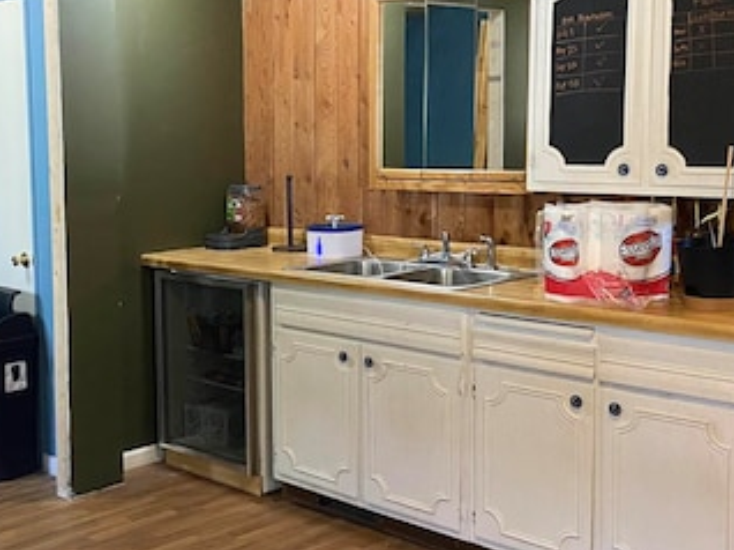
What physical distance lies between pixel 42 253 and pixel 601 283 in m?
2.35

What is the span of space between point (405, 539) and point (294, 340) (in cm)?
83

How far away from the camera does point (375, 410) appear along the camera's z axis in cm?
417

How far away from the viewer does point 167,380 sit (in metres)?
4.98

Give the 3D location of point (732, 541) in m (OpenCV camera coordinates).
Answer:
(0.99, 0.73, 3.34)

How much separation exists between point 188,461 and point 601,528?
199 cm

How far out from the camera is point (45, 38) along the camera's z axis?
4.43 meters

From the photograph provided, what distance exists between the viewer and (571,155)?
397 centimetres

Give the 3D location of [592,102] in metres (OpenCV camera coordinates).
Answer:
(0.72, -0.56, 3.90)

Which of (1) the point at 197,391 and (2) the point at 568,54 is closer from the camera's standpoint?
(2) the point at 568,54

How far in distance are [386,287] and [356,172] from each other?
3.47 feet

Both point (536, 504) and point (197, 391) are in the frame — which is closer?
point (536, 504)

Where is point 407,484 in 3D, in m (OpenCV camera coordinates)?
(0.14, 0.73, 4.11)

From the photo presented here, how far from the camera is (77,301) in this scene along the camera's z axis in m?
4.59

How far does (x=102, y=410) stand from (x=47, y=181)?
97 cm

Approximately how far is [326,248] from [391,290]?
79 cm

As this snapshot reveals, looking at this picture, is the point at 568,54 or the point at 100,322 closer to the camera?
the point at 568,54

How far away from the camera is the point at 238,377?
15.5 feet

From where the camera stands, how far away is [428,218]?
477 cm

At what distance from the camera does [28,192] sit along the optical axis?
484 cm

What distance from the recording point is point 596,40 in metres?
3.86
